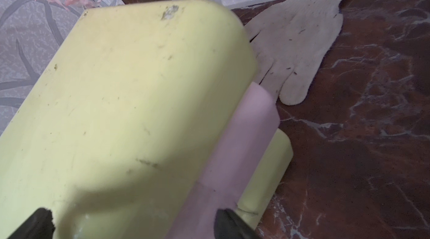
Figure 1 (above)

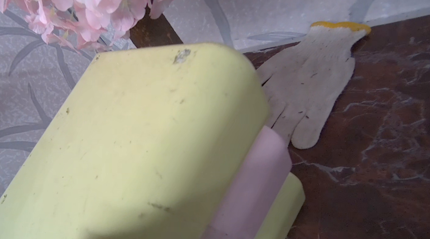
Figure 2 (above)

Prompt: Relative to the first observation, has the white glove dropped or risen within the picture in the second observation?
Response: dropped

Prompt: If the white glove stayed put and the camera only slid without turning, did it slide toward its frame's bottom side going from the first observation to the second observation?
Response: no

